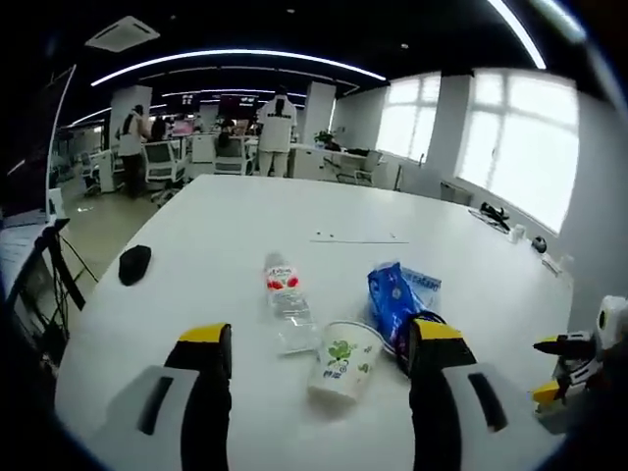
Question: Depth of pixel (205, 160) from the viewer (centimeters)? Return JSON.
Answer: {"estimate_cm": 439.4}

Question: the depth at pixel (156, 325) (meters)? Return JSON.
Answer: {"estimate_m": 0.199}

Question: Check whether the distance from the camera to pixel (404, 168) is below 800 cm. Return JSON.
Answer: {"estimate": true}

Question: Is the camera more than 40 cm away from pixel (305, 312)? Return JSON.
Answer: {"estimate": false}

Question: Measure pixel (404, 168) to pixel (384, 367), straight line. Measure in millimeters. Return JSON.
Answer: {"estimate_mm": 3691}

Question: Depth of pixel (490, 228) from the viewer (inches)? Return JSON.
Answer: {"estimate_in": 38.0}

